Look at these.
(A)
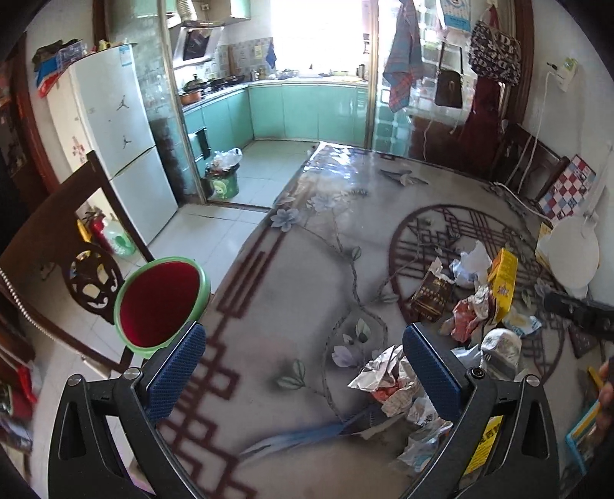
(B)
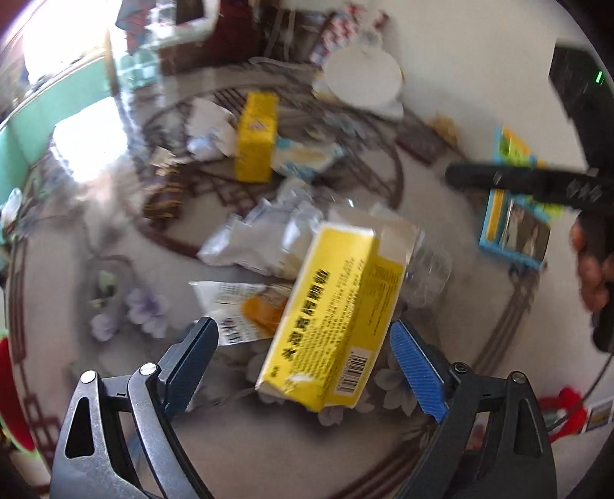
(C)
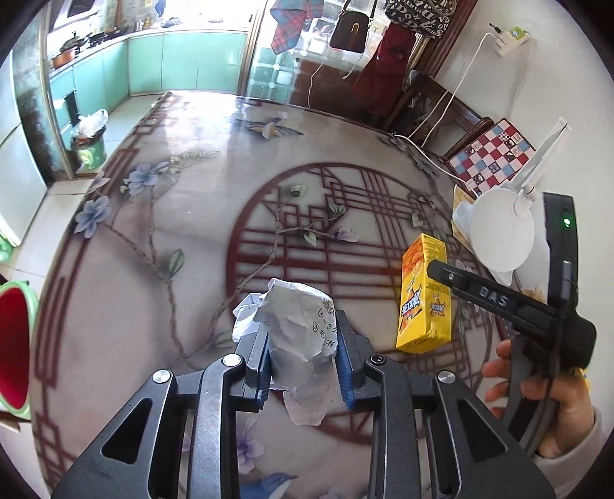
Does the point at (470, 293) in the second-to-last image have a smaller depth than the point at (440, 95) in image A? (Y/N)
Y
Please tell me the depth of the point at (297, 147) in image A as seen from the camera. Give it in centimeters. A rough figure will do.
229
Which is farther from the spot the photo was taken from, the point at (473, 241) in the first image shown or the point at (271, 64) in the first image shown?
point at (271, 64) in the first image shown
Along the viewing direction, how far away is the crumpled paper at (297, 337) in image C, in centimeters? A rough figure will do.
9
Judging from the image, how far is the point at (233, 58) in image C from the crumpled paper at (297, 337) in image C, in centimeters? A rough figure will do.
253
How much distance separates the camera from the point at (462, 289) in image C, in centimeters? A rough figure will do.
14
